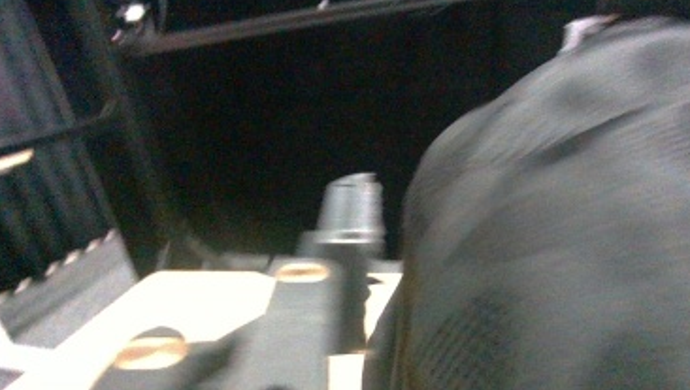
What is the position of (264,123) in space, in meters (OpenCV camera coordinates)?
(-0.229, -0.206, 1.184)

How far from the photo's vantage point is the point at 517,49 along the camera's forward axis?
902 mm

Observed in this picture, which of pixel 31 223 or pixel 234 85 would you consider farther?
pixel 31 223

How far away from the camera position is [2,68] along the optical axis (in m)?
1.850

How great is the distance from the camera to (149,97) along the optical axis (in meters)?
1.274

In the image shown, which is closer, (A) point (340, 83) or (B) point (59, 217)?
(A) point (340, 83)

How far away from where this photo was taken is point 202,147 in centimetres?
129.0

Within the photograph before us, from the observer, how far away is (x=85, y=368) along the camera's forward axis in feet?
1.571

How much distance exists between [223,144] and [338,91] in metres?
0.416

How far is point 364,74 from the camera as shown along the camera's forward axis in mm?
1034

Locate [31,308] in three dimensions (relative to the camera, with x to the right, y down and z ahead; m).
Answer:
(-1.388, 0.501, 1.852)

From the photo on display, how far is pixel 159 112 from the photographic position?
4.218ft

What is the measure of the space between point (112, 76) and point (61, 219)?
1297mm

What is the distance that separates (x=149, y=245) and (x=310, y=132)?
781mm

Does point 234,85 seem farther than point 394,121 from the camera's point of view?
Yes

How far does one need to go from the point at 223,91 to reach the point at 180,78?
0.144 metres

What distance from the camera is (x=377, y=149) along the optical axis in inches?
43.21

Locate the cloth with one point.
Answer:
(577,234)
